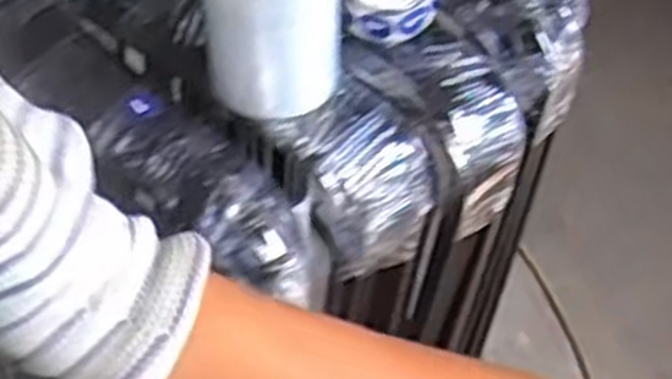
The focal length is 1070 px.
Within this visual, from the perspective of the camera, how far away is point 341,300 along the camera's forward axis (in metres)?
0.72

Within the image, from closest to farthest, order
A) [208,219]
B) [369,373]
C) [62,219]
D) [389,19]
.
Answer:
[62,219]
[369,373]
[208,219]
[389,19]

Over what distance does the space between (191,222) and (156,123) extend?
75 millimetres

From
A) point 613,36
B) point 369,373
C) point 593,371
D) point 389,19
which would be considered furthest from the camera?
point 613,36

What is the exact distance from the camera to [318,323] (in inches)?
10.44

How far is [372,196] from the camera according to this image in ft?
2.19

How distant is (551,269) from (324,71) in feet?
3.10

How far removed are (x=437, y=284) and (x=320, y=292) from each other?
0.273 feet

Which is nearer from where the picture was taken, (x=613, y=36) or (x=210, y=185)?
(x=210, y=185)

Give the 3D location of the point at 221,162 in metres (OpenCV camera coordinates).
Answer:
(-0.070, -0.016, 0.658)

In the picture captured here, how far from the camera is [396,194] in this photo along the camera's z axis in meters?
0.68

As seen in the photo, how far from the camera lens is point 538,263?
61.34 inches

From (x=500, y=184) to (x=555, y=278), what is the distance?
863mm

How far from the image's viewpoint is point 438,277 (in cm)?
73.4

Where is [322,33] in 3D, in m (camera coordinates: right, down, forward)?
(-0.008, -0.096, 0.664)

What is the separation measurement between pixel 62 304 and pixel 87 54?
52.5 cm

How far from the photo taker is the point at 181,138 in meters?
0.68

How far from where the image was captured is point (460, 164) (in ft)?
2.23

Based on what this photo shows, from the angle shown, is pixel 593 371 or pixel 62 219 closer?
pixel 62 219

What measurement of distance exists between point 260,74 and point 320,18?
50mm

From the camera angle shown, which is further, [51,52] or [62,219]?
[51,52]

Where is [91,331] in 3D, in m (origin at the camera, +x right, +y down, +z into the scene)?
(-0.054, 0.032, 0.235)

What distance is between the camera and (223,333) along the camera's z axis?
0.817 feet
